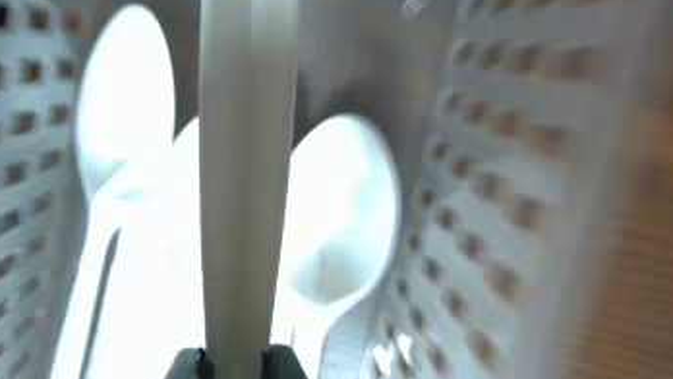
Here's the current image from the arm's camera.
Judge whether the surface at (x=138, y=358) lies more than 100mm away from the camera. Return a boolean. true
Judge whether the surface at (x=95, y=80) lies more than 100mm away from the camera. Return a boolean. true
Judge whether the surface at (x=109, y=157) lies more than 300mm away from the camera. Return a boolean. false
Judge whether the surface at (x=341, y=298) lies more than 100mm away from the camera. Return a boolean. true
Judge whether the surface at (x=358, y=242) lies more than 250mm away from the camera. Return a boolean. false
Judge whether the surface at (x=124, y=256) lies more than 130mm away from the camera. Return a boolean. true
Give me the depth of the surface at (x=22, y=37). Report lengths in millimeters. 138mm
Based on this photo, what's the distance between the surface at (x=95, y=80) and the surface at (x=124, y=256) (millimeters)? 55mm
